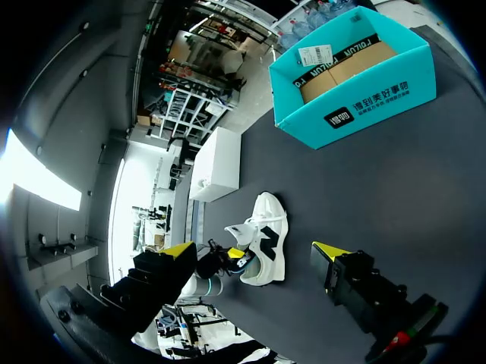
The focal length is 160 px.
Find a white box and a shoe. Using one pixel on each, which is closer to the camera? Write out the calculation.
White box: at (215, 180), depth ≈ 66.4 cm
Shoe: at (262, 234), depth ≈ 42.8 cm
Comparison: 42.8 < 66.4
Closer: shoe
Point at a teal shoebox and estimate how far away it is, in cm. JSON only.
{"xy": [321, 120], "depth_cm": 30.4}
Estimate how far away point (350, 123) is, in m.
0.294
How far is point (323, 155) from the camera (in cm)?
40.0
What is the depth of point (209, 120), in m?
4.016
